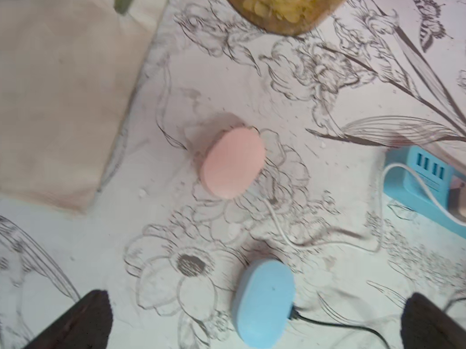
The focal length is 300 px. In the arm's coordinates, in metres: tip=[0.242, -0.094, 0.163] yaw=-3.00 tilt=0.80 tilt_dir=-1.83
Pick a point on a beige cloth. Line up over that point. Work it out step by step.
Beige cloth: at (20, 87)
Where the gripper would land: (183, 258)
Gap right in the picture: about -0.121 m
Gap up in the picture: about 0.112 m
Picture right, in the arm's axes = (cos(yaw), sin(yaw)) = (cos(-3.00), sin(-3.00)) = (-0.990, -0.141)
Picture up, in the arm's axes = (-sin(yaw), cos(yaw)) = (0.141, -0.990)
Move = gap right * picture right + gap up * picture up = -0.121 * (-0.990, -0.141) + 0.112 * (0.141, -0.990) = (0.136, -0.094) m
Target = tip + move = (0.242, -0.094) + (0.136, -0.094) = (0.378, -0.188) m
Distance to move = sqrt(0.136^2 + (-0.094)^2) = 0.165 m
Lined up to begin with (within 0.02 m)? 0.165 >= 0.02, so no
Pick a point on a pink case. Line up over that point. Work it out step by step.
Pink case: at (235, 168)
Where the gripper would land: (183, 258)
Gap right in the picture: about 0.033 m
Gap up in the picture: about 0.065 m
Picture right, in the arm's axes = (cos(yaw), sin(yaw)) = (cos(-3.00), sin(-3.00)) = (-0.990, -0.141)
Picture up, in the arm's axes = (-sin(yaw), cos(yaw)) = (0.141, -0.990)
Move = gap right * picture right + gap up * picture up = 0.033 * (-0.990, -0.141) + 0.065 * (0.141, -0.990) = (-0.024, -0.069) m
Target = tip + move = (0.242, -0.094) + (-0.024, -0.069) = (0.218, -0.163) m
Distance to move = sqrt((-0.024)^2 + (-0.069)^2) = 0.073 m
Lined up to begin with (within 0.02 m)? 0.073 >= 0.02, so no
